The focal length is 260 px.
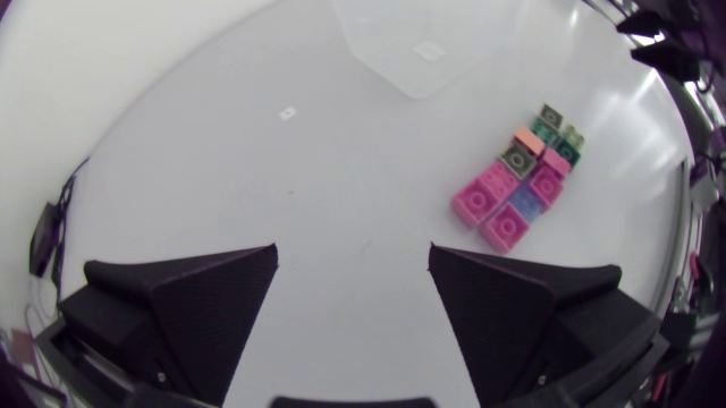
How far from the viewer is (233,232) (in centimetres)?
24.1

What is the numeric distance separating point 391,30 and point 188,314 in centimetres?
42.4

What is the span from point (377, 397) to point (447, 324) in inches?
3.37

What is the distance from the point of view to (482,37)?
1.063ft

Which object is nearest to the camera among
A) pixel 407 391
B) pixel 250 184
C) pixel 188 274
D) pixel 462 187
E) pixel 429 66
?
pixel 188 274

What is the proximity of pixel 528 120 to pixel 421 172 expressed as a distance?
0.516ft

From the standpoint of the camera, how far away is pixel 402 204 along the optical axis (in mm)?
229

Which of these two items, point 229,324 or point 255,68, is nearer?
point 229,324

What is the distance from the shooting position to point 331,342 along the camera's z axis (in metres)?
0.184

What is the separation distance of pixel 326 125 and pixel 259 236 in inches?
5.51

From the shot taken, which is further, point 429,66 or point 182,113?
point 182,113

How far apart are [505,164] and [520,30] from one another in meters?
0.336

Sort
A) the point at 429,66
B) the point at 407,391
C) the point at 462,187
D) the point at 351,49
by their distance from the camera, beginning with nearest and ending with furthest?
the point at 407,391, the point at 462,187, the point at 429,66, the point at 351,49

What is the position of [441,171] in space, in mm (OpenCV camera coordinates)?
(86, -13, 237)

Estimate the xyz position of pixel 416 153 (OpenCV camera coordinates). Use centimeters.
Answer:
(6.4, -3.1, 25.0)

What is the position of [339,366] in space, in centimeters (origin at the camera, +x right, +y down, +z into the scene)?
(-1.0, 15.0, 17.4)

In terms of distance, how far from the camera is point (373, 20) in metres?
0.373

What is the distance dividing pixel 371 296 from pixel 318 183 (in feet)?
0.389

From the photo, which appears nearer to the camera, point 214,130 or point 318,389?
point 318,389

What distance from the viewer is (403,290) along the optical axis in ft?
0.643

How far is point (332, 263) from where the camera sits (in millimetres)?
215

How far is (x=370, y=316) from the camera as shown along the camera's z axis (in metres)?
0.190

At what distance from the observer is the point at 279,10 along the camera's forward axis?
458 millimetres
